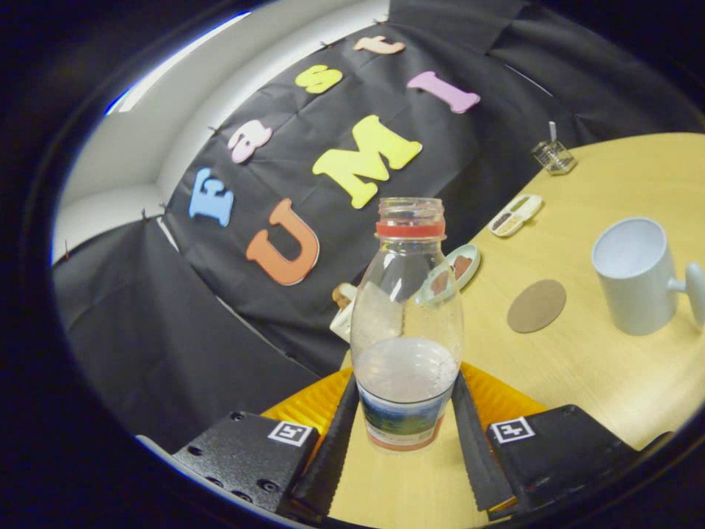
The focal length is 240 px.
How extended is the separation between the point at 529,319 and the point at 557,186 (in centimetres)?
47.8

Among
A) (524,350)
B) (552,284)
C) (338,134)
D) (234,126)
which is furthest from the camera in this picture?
(234,126)

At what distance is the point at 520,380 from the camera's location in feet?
0.579

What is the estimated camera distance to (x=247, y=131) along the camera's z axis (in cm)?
94.0

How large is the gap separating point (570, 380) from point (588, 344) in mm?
47

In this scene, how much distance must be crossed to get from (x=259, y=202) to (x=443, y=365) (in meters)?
1.035

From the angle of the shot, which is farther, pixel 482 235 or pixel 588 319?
pixel 482 235

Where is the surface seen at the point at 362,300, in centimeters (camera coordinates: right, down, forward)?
(0.4, 1.7, 10.2)

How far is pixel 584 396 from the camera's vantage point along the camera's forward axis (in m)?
0.098

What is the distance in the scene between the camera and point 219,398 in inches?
25.41

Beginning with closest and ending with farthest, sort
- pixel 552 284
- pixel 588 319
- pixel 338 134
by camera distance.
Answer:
pixel 588 319 → pixel 552 284 → pixel 338 134

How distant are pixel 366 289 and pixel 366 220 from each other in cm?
76.3

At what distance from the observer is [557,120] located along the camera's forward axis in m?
0.554

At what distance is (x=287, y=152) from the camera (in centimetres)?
90.1

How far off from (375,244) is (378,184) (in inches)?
9.69

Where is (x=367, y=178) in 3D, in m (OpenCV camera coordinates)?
(0.043, -0.359, 0.824)

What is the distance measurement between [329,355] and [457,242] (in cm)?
73.1

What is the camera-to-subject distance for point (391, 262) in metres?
0.096

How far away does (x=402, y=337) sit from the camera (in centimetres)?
9.1

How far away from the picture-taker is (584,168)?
362mm

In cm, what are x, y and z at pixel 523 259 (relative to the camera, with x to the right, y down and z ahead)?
(29.7, -1.3, 34.5)

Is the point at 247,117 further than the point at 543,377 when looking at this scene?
Yes

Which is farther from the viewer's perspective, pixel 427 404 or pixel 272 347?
pixel 272 347
